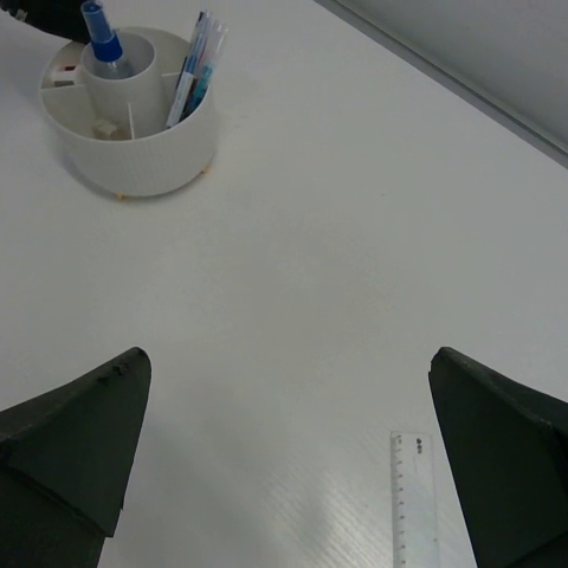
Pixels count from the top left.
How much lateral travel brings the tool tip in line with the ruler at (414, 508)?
right by 9.3 cm

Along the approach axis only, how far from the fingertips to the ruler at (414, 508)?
2.7 cm

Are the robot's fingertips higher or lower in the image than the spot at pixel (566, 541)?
higher

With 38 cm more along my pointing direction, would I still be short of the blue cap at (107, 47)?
no

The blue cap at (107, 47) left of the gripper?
yes

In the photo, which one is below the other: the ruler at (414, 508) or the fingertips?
the ruler at (414, 508)

